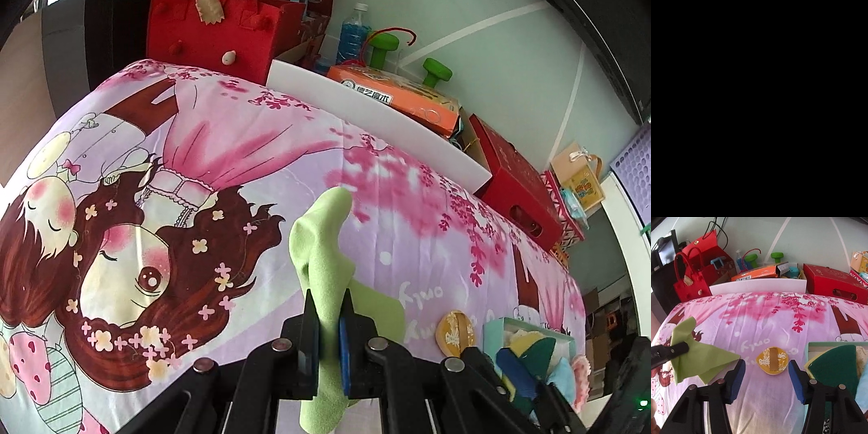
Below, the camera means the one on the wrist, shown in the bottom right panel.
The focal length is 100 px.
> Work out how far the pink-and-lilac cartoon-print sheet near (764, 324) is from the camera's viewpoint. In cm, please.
23.8
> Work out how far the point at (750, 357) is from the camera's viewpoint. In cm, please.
18.4
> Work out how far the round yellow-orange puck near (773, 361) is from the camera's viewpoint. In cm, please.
15.5
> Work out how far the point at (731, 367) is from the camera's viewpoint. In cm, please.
17.2
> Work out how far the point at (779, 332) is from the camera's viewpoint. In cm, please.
21.5
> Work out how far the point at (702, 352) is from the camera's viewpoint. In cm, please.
14.3
